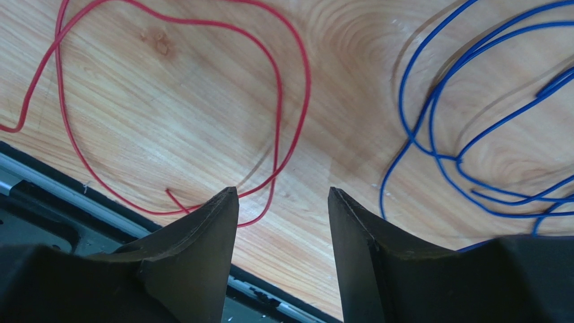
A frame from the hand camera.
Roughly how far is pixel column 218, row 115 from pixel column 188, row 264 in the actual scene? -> Straight line: 86 mm.
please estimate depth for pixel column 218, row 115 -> The camera is 146 mm from pixel column 218, row 115.
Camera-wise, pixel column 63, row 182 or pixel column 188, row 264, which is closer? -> Looks like pixel column 188, row 264.
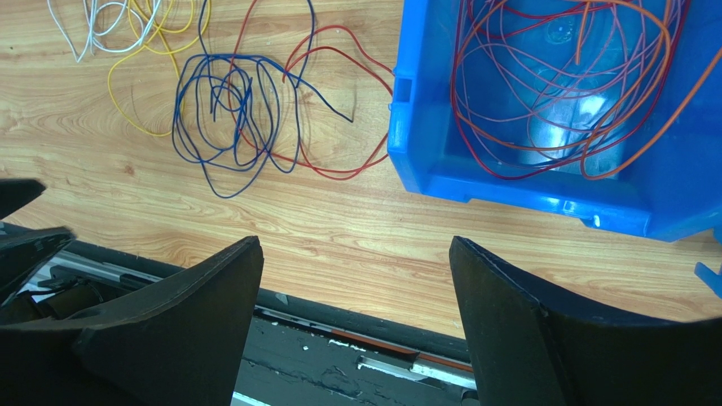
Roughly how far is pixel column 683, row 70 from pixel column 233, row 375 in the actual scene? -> Straight line: 270 mm.
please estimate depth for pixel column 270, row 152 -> The camera is 352 mm from pixel column 270, row 152.
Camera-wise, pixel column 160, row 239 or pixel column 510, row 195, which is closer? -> Looks like pixel column 510, row 195.
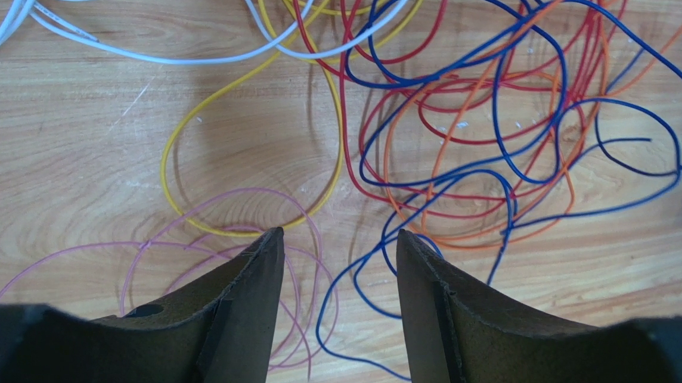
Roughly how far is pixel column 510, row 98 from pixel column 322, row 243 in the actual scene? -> Straight line: 131 mm.
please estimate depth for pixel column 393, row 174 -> The camera is 209 mm from pixel column 393, row 174.
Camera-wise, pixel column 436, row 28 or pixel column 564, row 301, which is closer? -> Looks like pixel column 436, row 28.
